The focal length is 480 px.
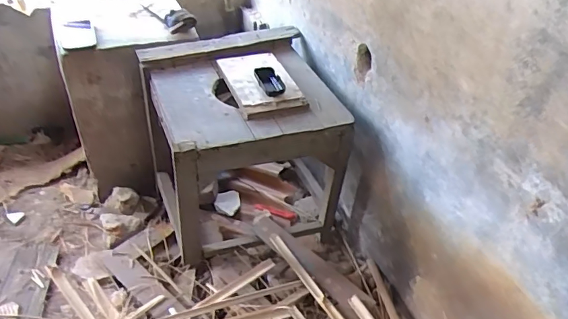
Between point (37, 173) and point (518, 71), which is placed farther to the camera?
point (37, 173)

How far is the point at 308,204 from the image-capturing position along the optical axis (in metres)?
1.445

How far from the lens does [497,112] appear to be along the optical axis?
795 millimetres

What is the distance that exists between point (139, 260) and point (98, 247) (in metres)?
0.149

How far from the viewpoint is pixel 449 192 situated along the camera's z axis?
94.6 cm

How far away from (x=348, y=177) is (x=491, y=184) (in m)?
0.575

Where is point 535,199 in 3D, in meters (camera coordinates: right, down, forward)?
(0.398, 0.063, 0.759)

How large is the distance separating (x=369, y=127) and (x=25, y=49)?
37.28 inches

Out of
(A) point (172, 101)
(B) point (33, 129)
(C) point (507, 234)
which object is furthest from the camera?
(B) point (33, 129)

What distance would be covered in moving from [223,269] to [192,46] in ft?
1.991

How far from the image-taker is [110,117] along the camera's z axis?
139.1 centimetres

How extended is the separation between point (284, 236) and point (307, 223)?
101 millimetres

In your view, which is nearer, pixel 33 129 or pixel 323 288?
pixel 323 288

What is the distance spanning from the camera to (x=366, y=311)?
1.131m

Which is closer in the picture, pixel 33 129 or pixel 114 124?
pixel 114 124

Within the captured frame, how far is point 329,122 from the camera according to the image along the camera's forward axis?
1099mm

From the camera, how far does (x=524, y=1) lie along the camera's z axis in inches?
27.09

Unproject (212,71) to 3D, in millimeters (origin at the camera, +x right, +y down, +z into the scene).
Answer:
(-180, -221, 1207)

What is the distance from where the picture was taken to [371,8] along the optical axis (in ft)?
3.480

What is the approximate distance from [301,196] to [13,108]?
95.8 cm

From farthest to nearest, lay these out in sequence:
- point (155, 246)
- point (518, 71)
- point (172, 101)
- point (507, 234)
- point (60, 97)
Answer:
point (60, 97)
point (155, 246)
point (172, 101)
point (507, 234)
point (518, 71)

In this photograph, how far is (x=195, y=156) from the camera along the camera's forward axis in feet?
3.314

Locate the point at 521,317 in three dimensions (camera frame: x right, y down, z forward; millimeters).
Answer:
(419, 279, 848)
